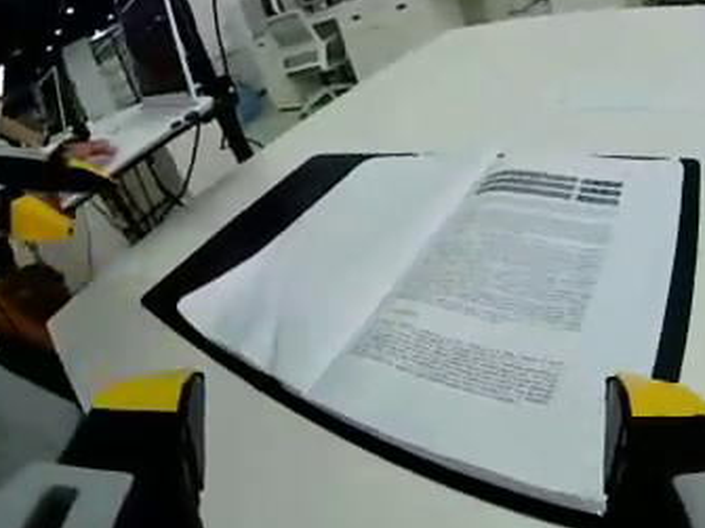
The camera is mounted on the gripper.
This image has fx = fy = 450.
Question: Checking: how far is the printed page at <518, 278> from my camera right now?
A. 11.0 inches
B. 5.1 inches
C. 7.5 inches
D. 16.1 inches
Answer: A. 11.0 inches

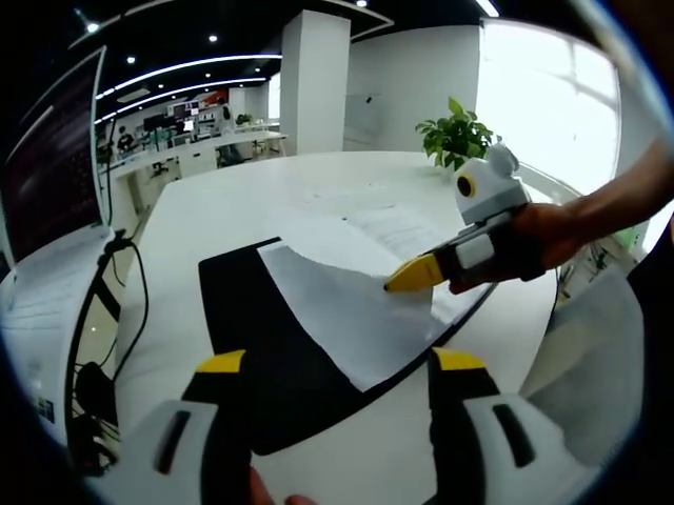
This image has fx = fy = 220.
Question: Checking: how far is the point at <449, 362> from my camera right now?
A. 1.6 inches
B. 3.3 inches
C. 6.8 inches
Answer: B. 3.3 inches

